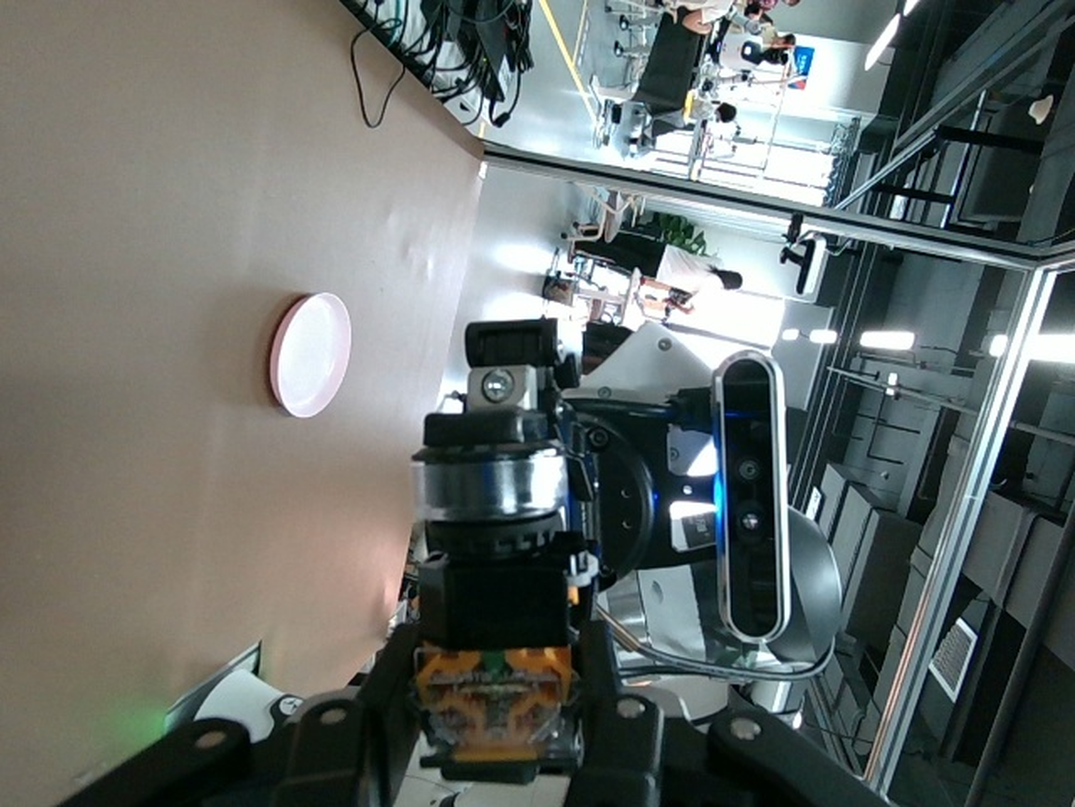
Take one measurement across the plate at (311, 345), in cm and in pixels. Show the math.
True size: about 18.7 cm
Opposite edges: (310, 296), (310, 416)
Apparent size = 416 - 296 = 120 px
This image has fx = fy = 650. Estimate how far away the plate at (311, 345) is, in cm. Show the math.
Distance = focal length * true size / apparent size = 650 * 18.7 / 120 = 101.3 cm
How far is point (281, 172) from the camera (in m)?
0.823
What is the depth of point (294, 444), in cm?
100.8
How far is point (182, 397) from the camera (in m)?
0.746
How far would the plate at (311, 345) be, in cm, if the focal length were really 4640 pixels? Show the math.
Distance = focal length * true size / apparent size = 4640 * 18.7 / 120 = 723.1 cm
